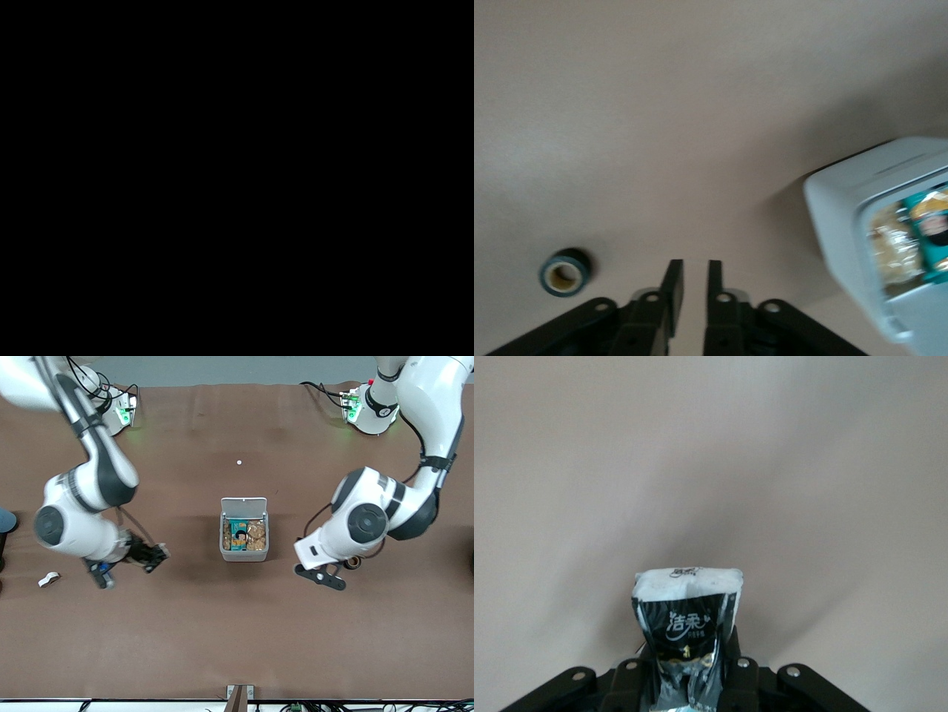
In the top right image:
Q1. how far away is the surface at (698, 99) from the camera in this shot
I need it in mm.
A1. 300

Q2. Report the depth value at the surface at (715, 298). I need it in mm.
A2. 120

Q3. Which one is more in the foreground, the surface at (759, 273) or the surface at (525, 150)?
A3. surface at (525, 150)

Q4. I'm wondering how far the surface at (759, 273) is from the surface at (715, 298). I need it in mm.
A4. 256

Q5. What's the camera's distance to the surface at (702, 129), in mm?
A5. 309

Q6. Report the depth value at the surface at (838, 105). I need it in mm.
A6. 318

Q7. How far is the surface at (797, 241) from where the picture was taken, in mm?
A7. 355

Q8. Any idea how far the surface at (698, 99) is from the surface at (797, 241), in mm?
A8. 208

